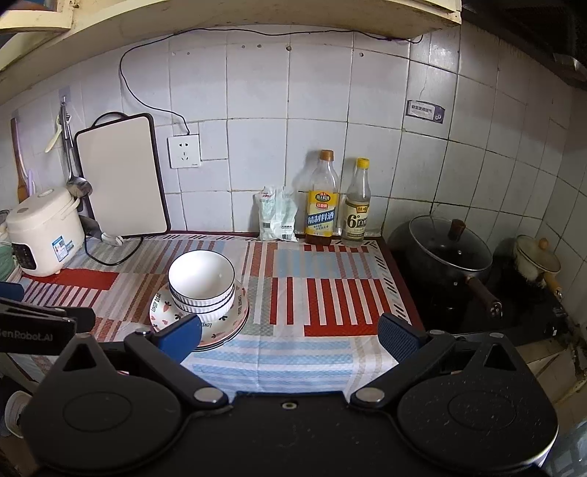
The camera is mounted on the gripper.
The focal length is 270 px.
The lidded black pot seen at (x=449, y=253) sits 0.57 m from the camera.
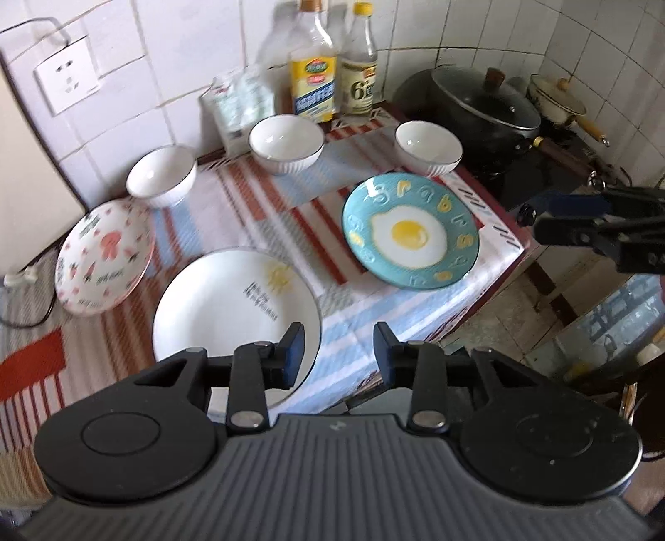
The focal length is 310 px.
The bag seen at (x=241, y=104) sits 0.45 m from the camera.
